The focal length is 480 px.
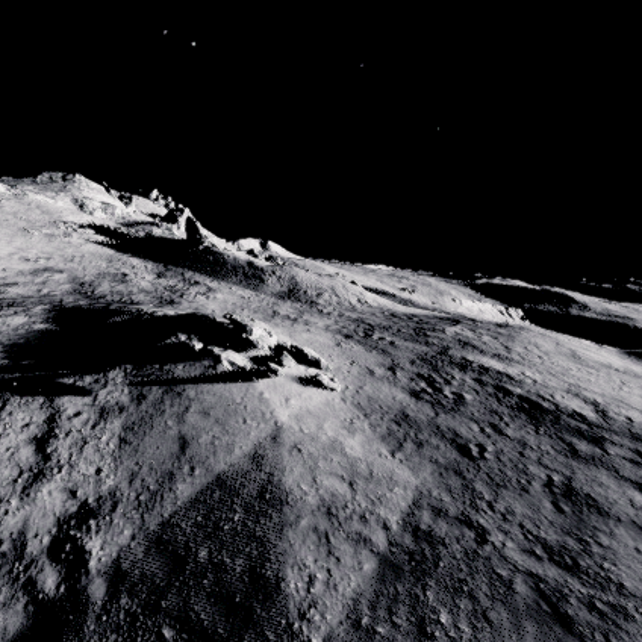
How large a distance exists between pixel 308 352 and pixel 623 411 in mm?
12302

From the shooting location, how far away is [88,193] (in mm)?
63144

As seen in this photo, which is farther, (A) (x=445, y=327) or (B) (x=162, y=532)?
(A) (x=445, y=327)

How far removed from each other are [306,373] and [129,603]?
10.5 meters

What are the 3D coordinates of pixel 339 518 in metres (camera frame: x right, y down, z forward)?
(0.34, 4.07, 10.23)

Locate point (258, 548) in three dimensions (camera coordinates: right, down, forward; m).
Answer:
(-1.20, 4.23, 9.12)

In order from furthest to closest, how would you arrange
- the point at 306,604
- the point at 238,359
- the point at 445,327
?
the point at 445,327, the point at 238,359, the point at 306,604

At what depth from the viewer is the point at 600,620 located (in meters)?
8.40

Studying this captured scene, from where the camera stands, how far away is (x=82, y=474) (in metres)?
10.3

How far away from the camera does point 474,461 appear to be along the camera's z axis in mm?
13440

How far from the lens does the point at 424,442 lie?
14147 millimetres

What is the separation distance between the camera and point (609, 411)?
1938 cm

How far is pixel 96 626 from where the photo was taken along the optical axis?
7341 mm

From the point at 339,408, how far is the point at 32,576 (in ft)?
30.9

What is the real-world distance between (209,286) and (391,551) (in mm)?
33855

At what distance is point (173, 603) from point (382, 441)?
24.0 ft

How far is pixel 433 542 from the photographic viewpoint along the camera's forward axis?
9.94 metres

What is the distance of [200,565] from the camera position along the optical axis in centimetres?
868

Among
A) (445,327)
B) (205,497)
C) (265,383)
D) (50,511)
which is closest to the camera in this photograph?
(50,511)

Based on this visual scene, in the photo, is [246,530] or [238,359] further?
[238,359]

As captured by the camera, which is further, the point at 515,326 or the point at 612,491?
the point at 515,326

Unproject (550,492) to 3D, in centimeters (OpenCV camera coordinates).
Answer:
(543, 411, 1225)

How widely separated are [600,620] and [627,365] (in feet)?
93.5
